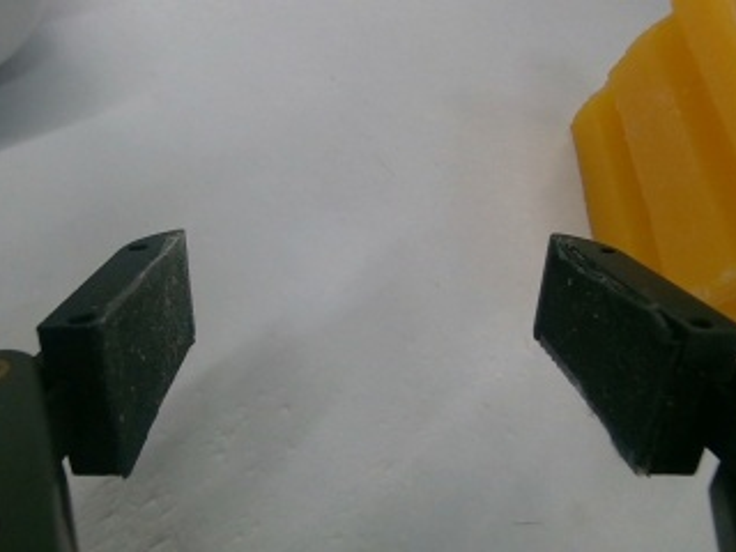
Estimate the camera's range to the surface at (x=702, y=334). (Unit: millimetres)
73 mm.

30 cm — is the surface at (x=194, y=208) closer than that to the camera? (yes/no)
Yes.

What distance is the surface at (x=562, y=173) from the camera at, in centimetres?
20.5 cm.

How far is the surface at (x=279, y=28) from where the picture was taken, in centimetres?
21.0 cm.

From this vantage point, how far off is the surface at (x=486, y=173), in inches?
7.6 in.

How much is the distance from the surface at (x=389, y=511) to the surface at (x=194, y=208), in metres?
0.104 m.

